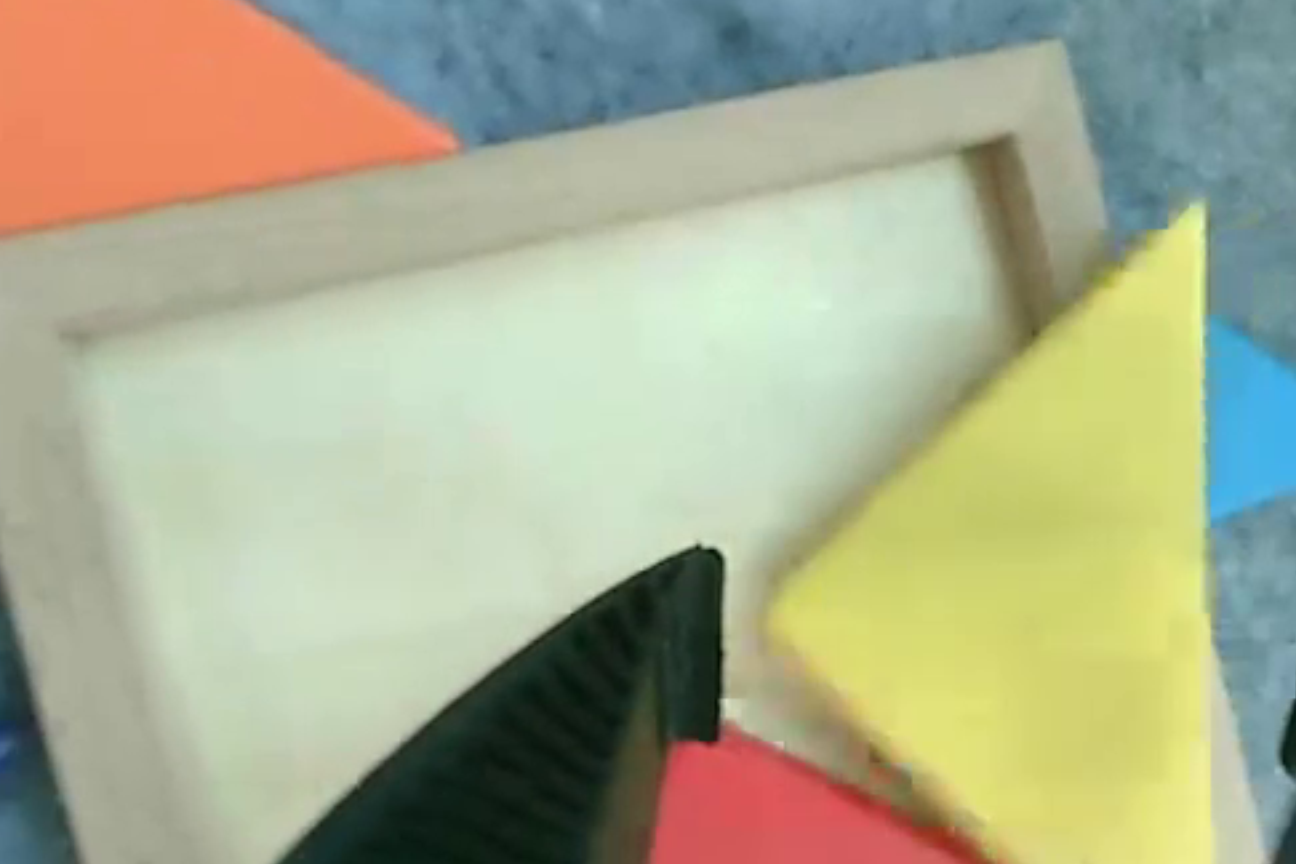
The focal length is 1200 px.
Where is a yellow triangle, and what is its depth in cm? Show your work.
Location: (1052, 521)
Endpoints: (768, 611), (1206, 601)
Apparent span = √((1206 - 768)² + (611 - 601)²) = 438 px
Real span ≈ 4.9 cm
Distance from the camera = focal length × real span / apparent span = 1200 × 4.9 / 438 = 13.4 cm
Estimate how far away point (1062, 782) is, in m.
0.134
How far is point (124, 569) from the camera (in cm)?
11.7
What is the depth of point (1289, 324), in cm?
15.8
